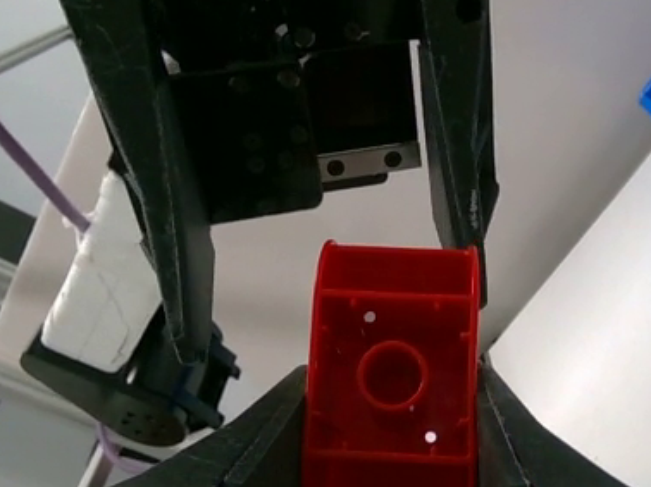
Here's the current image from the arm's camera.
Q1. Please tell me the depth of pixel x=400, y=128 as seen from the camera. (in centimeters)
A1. Around 22 centimeters

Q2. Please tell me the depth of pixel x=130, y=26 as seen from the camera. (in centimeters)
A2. Around 18 centimeters

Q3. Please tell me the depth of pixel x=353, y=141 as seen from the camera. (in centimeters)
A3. Around 22 centimeters

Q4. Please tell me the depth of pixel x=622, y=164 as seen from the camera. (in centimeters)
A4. Around 77 centimeters

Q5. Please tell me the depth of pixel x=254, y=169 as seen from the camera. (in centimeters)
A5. Around 21 centimeters

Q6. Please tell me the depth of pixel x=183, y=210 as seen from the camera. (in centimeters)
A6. Around 18 centimeters

